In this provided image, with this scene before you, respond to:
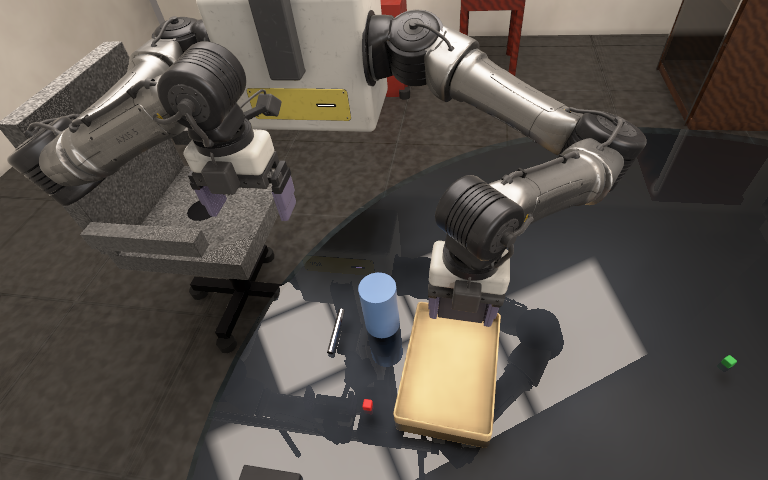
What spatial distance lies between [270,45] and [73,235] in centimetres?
196.1

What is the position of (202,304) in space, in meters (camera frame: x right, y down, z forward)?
(-0.745, 0.265, 1.850)

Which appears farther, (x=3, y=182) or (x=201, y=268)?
(x=3, y=182)

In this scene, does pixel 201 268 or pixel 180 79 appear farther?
pixel 201 268

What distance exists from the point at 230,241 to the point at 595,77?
2.509m

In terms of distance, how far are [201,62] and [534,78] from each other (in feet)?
9.161

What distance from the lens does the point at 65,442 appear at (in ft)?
4.930

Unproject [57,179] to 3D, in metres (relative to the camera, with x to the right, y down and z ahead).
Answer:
(-0.444, -0.082, 0.613)

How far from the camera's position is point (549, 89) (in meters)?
2.761

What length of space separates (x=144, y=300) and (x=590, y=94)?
2622 millimetres

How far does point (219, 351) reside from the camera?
1.692 metres

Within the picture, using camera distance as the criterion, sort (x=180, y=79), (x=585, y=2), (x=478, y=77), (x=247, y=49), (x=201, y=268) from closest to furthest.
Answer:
(x=180, y=79) → (x=478, y=77) → (x=247, y=49) → (x=201, y=268) → (x=585, y=2)

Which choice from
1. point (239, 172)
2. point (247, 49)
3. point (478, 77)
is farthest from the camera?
point (247, 49)

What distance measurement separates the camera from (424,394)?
737 millimetres

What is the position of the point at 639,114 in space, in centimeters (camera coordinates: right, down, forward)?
(142.0, -69.8, 250.6)

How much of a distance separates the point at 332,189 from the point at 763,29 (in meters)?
2.064

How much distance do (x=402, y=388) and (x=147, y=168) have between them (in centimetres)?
118.5

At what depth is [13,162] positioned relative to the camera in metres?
0.611

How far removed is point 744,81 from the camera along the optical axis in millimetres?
2154

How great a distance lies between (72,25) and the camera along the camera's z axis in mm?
3002

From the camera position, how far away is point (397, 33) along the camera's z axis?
78.9cm

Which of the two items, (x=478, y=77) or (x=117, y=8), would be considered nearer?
(x=478, y=77)

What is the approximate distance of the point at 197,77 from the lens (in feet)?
1.470
